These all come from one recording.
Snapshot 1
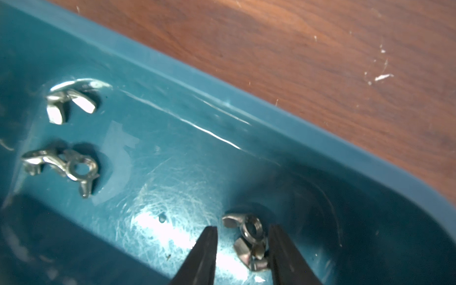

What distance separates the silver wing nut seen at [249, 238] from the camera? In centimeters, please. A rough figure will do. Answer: 10 centimeters
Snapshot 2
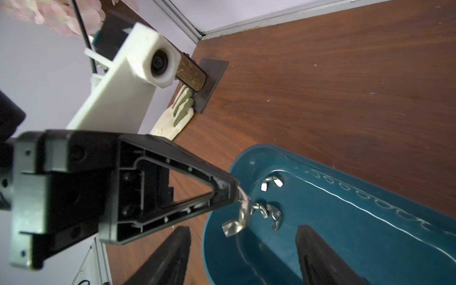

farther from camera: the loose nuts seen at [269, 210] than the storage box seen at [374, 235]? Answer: Yes
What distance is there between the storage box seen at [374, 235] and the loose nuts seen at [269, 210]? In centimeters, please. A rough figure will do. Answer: 11 centimeters
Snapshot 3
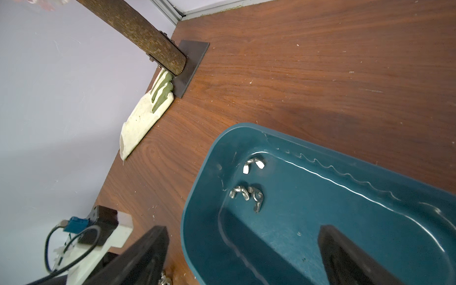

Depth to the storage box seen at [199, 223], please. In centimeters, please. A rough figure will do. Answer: 23 centimeters
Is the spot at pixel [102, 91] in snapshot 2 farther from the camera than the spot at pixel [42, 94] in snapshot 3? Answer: No
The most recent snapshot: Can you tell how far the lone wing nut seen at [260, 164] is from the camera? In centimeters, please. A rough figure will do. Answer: 23 centimeters
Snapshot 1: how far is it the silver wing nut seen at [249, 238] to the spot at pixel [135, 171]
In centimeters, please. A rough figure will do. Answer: 9 centimeters
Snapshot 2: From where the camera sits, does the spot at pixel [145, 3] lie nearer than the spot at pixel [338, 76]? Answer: No
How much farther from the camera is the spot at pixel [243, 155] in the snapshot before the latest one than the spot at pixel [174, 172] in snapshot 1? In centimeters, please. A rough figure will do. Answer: 10 centimeters
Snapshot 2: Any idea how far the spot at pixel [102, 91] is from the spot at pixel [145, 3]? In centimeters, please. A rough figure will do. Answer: 56 centimeters
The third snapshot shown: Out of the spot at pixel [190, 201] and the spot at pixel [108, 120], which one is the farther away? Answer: The spot at pixel [108, 120]
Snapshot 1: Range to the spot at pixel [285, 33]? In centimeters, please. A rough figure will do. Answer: 11 centimeters
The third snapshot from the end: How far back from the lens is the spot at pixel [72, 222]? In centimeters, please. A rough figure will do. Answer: 12 centimeters
